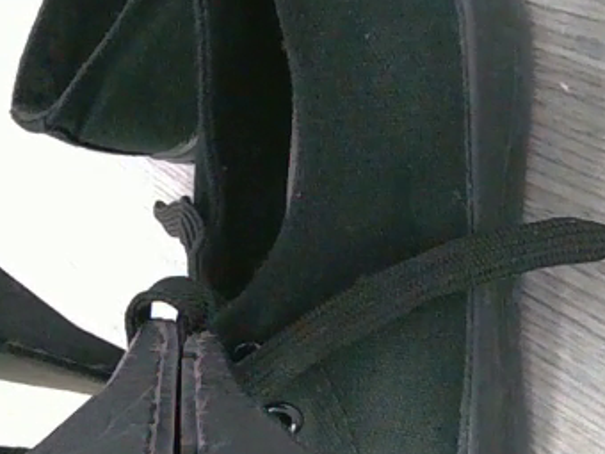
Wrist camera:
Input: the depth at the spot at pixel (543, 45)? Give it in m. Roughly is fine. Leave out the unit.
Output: 0.20
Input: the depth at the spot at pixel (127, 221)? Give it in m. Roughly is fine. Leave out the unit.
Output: 0.31
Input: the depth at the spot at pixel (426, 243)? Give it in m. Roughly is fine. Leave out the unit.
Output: 0.17
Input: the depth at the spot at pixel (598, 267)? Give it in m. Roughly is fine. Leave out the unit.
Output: 0.19
